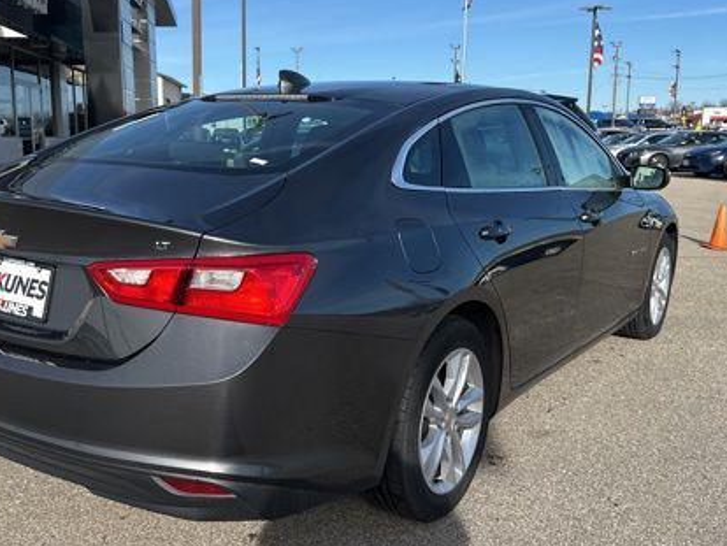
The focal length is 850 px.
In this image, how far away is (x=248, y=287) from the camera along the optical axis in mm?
2346

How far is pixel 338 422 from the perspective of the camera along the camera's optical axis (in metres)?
2.57

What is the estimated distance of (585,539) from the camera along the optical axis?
3111mm

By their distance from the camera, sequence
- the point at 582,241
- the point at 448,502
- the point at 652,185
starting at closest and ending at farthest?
the point at 448,502
the point at 582,241
the point at 652,185

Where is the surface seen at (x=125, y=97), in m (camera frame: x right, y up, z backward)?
(-6.68, 4.93, -23.27)

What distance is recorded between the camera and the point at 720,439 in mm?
4133

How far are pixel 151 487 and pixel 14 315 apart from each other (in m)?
0.73

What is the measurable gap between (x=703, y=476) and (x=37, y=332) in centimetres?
277

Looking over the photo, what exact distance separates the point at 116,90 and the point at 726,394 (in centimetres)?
2070

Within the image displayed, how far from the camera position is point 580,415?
172 inches

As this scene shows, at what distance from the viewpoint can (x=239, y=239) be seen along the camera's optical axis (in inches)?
93.0

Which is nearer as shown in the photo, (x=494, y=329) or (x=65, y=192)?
(x=65, y=192)

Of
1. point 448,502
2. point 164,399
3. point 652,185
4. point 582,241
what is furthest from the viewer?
point 652,185

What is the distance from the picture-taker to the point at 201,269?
2336 millimetres

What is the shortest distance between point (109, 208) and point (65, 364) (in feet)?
1.61

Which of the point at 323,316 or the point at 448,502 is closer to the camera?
the point at 323,316

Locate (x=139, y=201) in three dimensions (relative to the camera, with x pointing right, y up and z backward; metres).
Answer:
(-0.69, 0.22, -2.58)

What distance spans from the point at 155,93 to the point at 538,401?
27.7m

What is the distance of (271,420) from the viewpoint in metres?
2.39

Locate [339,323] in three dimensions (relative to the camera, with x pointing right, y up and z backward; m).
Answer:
(-0.07, -0.15, -2.52)

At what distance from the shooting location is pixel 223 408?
91.2 inches

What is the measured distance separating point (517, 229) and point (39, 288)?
192cm

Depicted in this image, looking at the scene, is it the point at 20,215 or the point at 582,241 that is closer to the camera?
the point at 20,215
